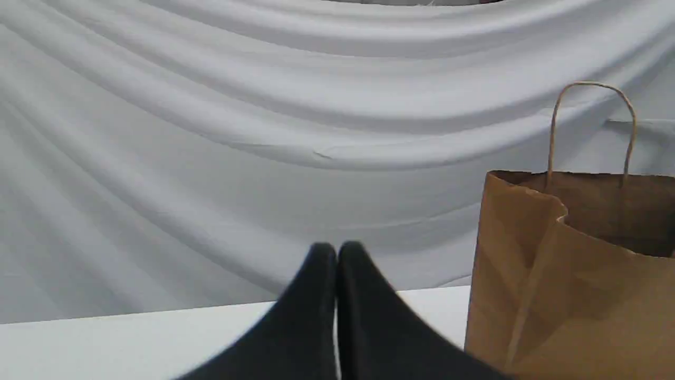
The distance from the camera to the spot at pixel [169, 29] is 41.5 inches.
Seen from the camera, the spot at pixel [75, 23] lies further off than the spot at pixel [356, 352] by about 37.7 inches.
Of the spot at pixel [79, 339] and the spot at pixel [645, 40], the more distant from the viewpoint is the spot at pixel [645, 40].
The spot at pixel [115, 265] sits 47.0 inches from the camera.
